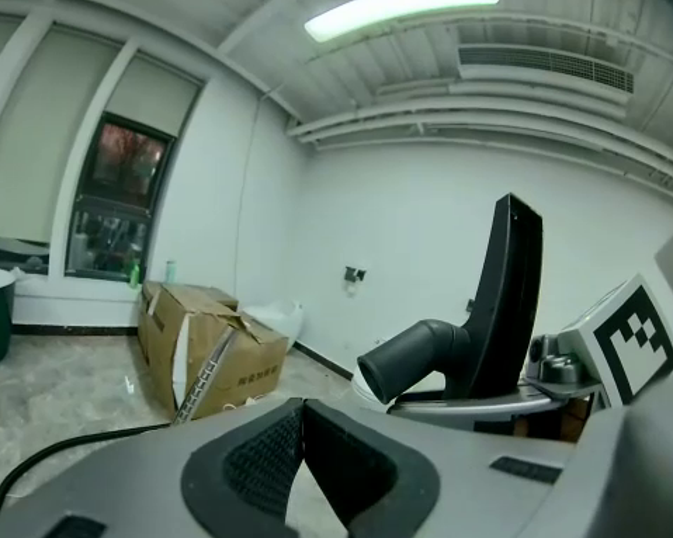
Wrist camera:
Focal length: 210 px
Operator: How far is it from the surface at (x=173, y=218) over to the surface at (x=155, y=375)?
Robot: approx. 4.3 feet
Operator: How far is the surface at (x=263, y=191) from me, looking through this camera?
Robot: approx. 7.4 feet
Operator: If I'm looking through this camera, how far away is the surface at (x=318, y=312)?
Robot: approx. 7.4 feet
Operator: Depth of the surface at (x=269, y=222) from the viewer?
Robot: approx. 7.8 feet
Operator: Is the surface at (x=366, y=266) nearer the camera than the surface at (x=155, y=375), or is it the reverse?
Robot: the surface at (x=155, y=375)
Operator: Say the depth of the surface at (x=257, y=162).
Robot: approx. 7.0 feet
Operator: distance the surface at (x=257, y=162) and the surface at (x=366, y=266)
Robot: approx. 5.3 feet
Operator: What's the distance to the surface at (x=173, y=218) from the camera position?
Robot: approx. 4.9 feet
